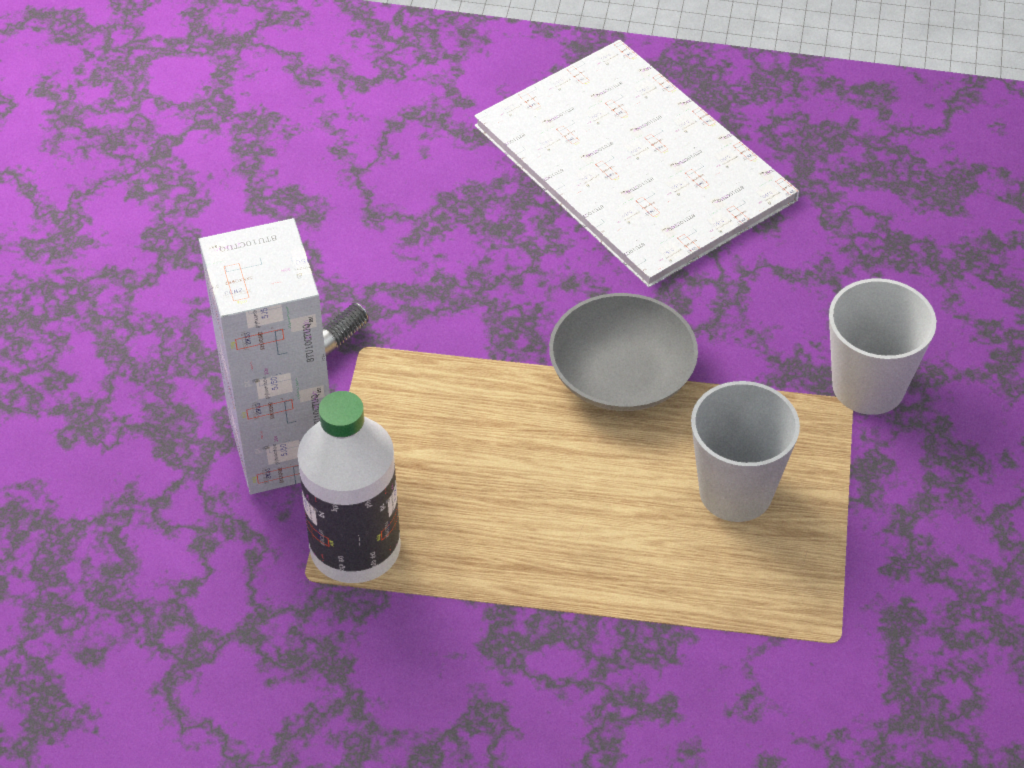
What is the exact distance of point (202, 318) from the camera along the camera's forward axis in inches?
65.91

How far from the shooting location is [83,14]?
1907 mm

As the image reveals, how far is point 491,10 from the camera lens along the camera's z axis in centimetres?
294.0

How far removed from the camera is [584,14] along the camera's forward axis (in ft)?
9.627

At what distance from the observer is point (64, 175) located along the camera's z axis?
1776 mm

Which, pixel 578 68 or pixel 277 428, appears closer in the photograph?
pixel 277 428

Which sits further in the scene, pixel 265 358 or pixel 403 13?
pixel 403 13

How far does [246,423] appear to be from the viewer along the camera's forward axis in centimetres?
149.8

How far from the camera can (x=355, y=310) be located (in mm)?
1647

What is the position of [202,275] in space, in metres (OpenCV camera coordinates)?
(-0.252, -0.088, 1.704)

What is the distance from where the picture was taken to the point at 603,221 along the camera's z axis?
1725mm

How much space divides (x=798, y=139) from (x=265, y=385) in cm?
57.5

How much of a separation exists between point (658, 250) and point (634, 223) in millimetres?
35

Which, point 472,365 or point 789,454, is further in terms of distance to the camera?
point 472,365

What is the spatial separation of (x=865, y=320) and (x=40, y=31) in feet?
2.619

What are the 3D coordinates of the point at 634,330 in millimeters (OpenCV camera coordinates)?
(97, -42, 1653)

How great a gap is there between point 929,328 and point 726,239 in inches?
8.80

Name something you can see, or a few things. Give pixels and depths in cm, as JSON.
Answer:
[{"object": "bottle", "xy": [349, 492], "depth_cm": 142.7}, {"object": "bowl", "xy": [623, 351], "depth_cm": 164.5}]
